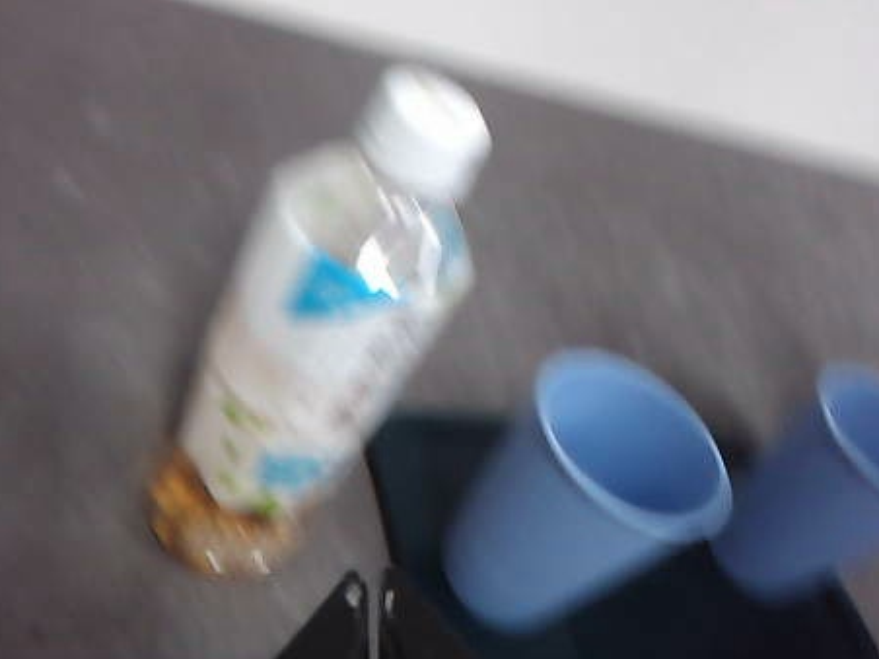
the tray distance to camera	42 centimetres
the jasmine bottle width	6 centimetres
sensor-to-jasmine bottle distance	25 centimetres
